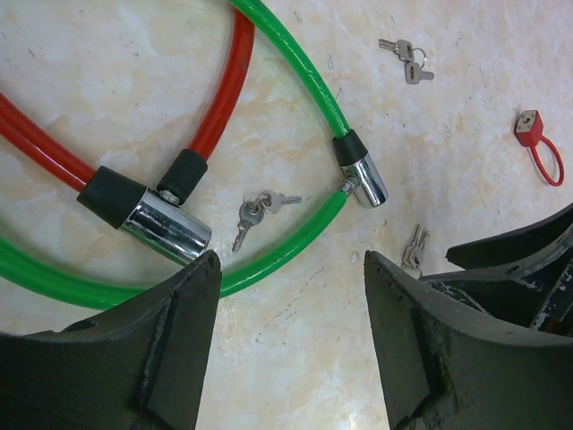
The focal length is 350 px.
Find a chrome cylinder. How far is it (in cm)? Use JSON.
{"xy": [156, 223], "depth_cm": 16.2}
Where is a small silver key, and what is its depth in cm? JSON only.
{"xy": [403, 48], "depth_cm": 30.2}
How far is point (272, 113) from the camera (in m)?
0.227
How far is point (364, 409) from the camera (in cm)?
27.0
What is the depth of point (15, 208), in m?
0.151
